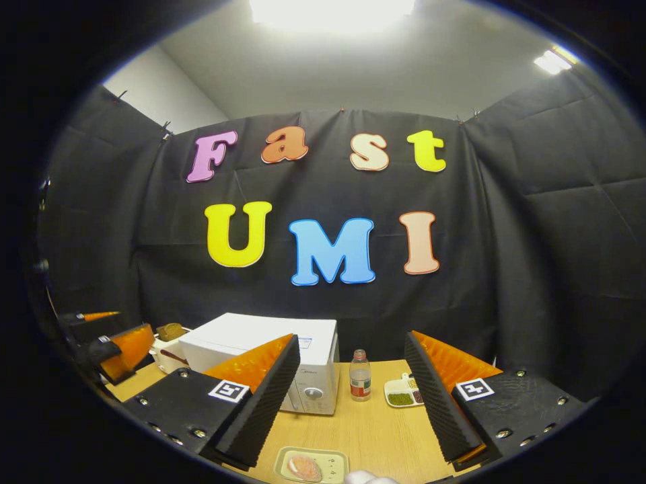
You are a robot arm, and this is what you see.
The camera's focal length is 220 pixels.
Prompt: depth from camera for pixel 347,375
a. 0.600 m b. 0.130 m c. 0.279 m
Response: a

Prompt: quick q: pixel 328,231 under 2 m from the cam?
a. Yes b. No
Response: a

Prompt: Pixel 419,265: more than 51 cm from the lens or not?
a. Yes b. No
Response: a

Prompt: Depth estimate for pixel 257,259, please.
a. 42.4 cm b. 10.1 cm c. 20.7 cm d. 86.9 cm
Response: d

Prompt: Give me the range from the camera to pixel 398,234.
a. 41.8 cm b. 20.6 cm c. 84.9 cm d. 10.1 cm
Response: c

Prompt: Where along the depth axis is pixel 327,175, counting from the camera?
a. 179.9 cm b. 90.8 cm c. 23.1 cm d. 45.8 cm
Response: b

